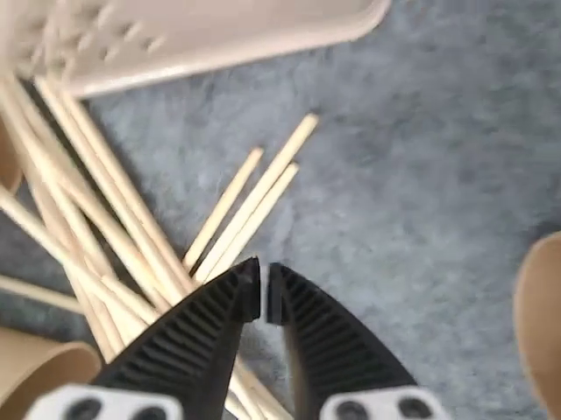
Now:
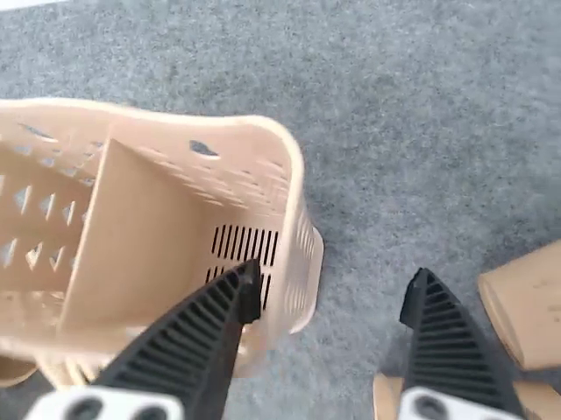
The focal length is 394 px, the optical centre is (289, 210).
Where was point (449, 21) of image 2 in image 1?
out of view
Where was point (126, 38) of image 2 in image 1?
out of view
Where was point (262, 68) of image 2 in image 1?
out of view
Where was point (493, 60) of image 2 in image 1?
out of view
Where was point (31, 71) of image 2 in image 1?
out of view
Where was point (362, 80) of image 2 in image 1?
out of view
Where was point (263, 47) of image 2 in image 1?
out of view
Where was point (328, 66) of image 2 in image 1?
out of view
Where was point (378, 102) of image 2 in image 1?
out of view
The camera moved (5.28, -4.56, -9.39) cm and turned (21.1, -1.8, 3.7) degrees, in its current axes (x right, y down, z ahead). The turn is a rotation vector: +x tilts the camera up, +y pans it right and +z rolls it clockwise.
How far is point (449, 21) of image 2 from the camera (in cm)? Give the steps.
Match in image 1: out of view, so can't triangulate
Depth ≈ 27.9 cm
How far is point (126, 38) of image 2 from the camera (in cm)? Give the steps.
Match in image 1: out of view, so can't triangulate
Depth ≈ 31.9 cm
